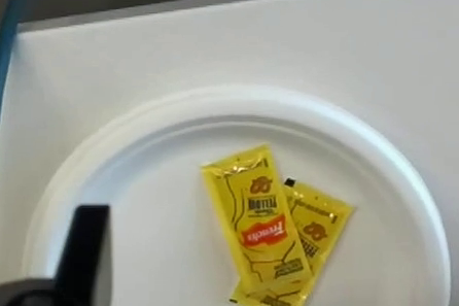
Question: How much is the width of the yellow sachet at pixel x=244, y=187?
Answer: It measures about 3.7cm.

